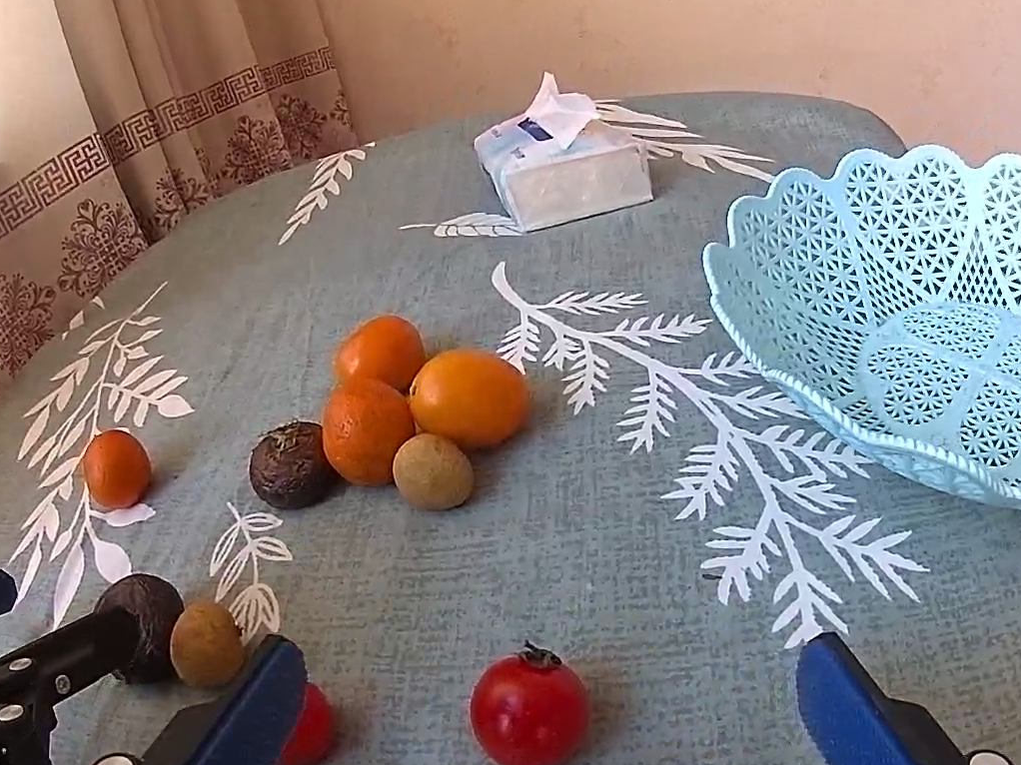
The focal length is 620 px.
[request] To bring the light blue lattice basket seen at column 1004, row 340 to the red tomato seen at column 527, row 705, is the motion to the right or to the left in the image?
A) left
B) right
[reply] A) left
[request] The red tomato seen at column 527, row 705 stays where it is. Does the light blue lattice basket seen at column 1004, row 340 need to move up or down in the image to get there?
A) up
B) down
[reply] B) down
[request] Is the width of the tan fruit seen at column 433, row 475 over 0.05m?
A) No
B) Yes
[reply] A) No
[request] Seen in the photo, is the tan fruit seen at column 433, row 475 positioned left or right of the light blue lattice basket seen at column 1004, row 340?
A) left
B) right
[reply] A) left
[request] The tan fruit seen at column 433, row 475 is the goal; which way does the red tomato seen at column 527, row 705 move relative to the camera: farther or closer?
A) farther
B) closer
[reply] A) farther
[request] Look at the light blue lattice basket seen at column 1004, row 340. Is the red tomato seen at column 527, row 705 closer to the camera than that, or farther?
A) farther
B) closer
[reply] B) closer
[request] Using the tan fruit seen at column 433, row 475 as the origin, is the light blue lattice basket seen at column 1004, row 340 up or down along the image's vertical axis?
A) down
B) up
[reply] B) up
